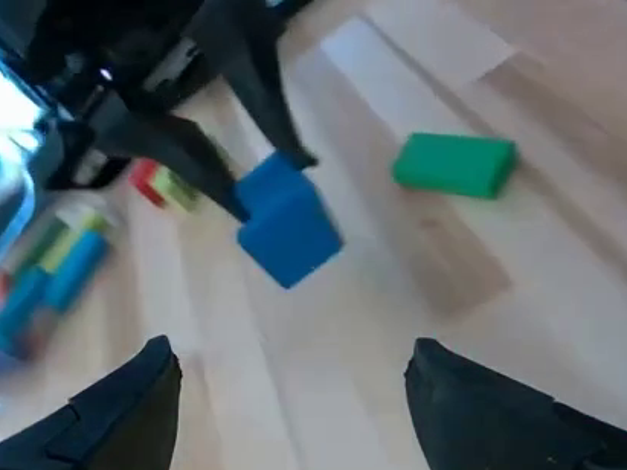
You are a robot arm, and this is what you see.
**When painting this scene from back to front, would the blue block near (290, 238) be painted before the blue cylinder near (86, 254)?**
No.

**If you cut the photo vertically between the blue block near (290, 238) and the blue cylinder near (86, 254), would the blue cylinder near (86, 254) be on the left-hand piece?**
Yes.

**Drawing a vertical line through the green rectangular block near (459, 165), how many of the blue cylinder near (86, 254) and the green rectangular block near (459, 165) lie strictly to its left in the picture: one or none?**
One.

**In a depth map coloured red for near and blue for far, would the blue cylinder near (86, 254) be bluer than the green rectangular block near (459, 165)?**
Yes.

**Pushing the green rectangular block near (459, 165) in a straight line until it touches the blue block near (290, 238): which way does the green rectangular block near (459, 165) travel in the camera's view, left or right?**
Left.

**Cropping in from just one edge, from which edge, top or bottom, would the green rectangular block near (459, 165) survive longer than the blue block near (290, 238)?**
Bottom.

